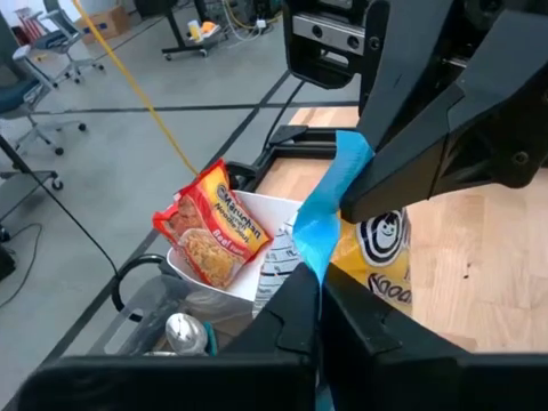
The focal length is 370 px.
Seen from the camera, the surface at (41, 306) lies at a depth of 1.84 meters.
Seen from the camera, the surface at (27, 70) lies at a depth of 3.20 meters.
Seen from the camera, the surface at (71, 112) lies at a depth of 3.96 meters.
